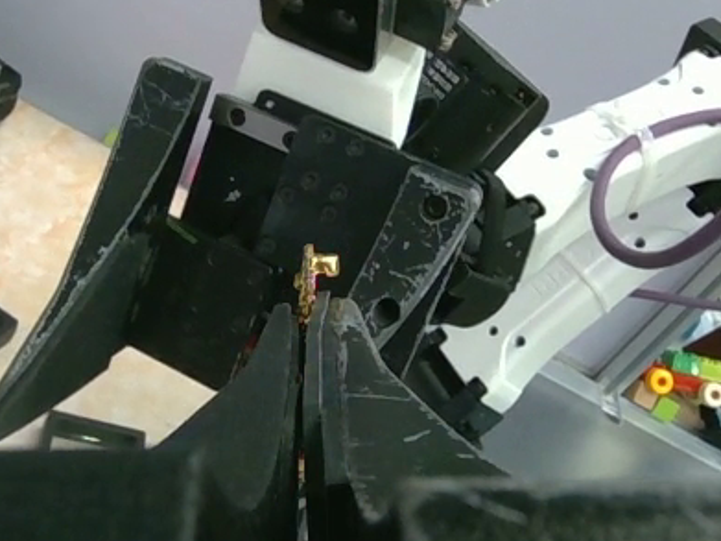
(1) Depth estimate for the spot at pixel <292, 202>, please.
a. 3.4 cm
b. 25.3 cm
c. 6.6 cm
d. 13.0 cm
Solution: b. 25.3 cm
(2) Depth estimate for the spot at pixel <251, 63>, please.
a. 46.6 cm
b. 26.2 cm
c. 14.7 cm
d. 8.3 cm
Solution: b. 26.2 cm
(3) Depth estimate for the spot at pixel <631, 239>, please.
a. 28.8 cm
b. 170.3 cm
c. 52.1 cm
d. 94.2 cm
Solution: c. 52.1 cm
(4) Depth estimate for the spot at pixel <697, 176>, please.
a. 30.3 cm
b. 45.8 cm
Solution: b. 45.8 cm
